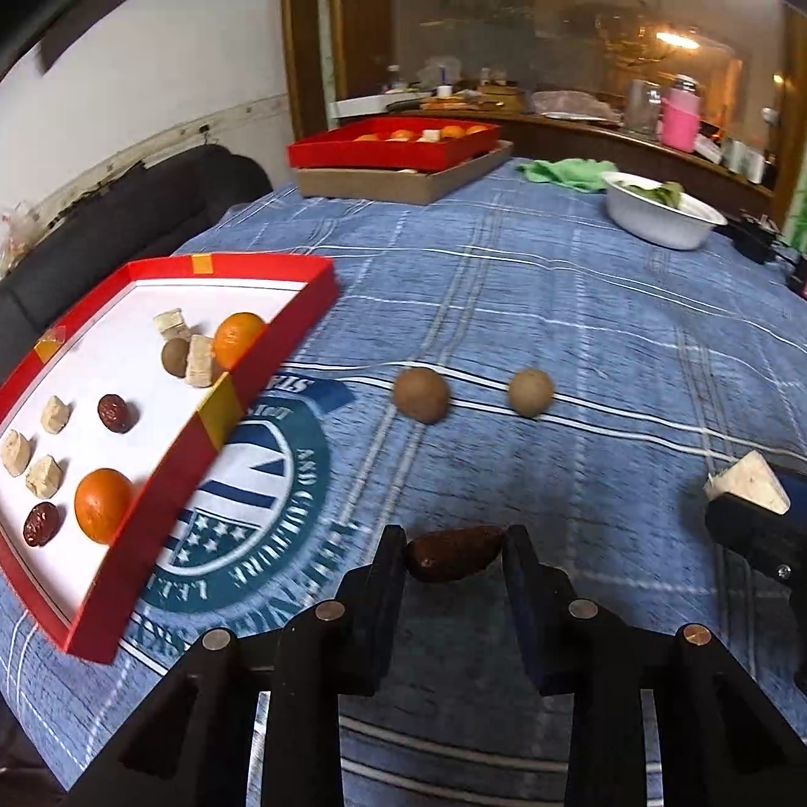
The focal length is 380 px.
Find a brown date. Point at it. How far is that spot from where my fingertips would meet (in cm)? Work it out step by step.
Where the fingertips would meet: at (446, 540), depth ~ 13.1 cm
Brown date: at (454, 551), depth ~ 11.0 cm
Forward = object depth - fingertip depth = 11.0 - 13.1 = -2.1 cm
Right of the fingertips ~ 0.2 cm
Down from the fingertips ~ -0.2 cm
Straight-line distance = sqrt(forward**2 + right**2 + down**2) = sqrt((-2.1)**2 + 0.2**2 + (-0.2)**2) = 2.1 cm
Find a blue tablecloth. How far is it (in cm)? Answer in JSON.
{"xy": [600, 311], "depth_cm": 22.7}
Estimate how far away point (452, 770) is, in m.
0.084
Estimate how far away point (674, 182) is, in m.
0.295
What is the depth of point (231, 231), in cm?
33.8
